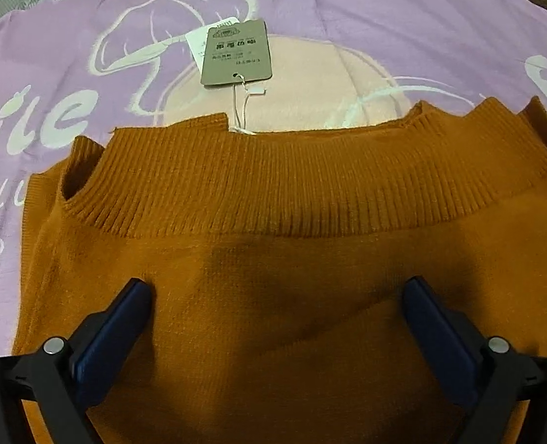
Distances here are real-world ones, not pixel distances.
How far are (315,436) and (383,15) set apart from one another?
283 millimetres

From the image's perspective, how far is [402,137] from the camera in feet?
0.444

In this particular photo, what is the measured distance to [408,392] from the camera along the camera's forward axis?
0.289 ft

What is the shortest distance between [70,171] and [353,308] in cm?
14.0

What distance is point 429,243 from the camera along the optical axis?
0.368 feet

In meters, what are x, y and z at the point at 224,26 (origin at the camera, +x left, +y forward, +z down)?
(0.042, 0.214, -0.165)

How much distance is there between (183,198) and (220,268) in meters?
0.035

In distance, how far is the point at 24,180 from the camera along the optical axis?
156mm

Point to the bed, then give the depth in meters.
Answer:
(377, 24), 0.197 meters

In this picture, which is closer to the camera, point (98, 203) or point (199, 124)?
point (98, 203)

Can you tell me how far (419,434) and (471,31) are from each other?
292 millimetres

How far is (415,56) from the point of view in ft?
0.600

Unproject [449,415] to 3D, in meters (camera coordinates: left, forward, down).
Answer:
(-0.065, 0.081, 0.074)

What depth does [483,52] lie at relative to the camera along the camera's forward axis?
0.582ft

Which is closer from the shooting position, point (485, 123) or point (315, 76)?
point (485, 123)

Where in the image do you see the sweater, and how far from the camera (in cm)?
[279, 318], 10.2 cm

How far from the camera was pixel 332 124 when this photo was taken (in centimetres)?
16.1

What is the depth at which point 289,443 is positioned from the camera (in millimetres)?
83

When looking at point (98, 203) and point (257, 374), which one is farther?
point (98, 203)
